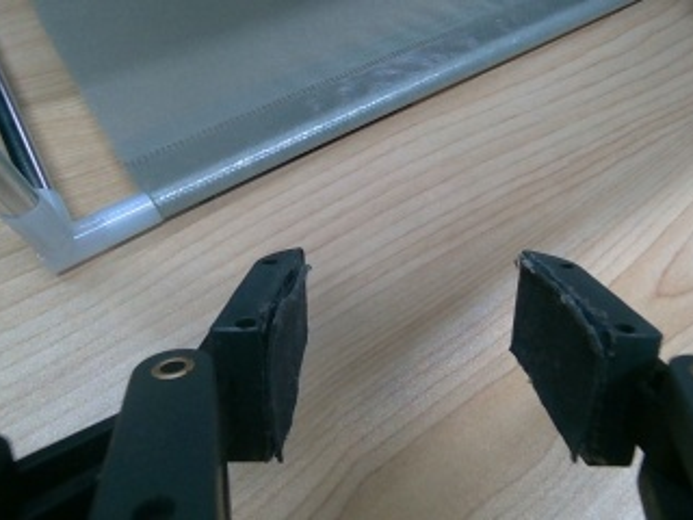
point (219, 328) depth (from camera):
2.9 inches
farther object (point (386, 40) | point (650, 250)):
point (386, 40)
point (650, 250) → point (219, 328) length:
5.8 inches
point (111, 81) camera distance:
7.6 inches
point (3, 230) depth value:
6.2 inches
camera proximity point (237, 215) vs point (388, 341):
point (388, 341)
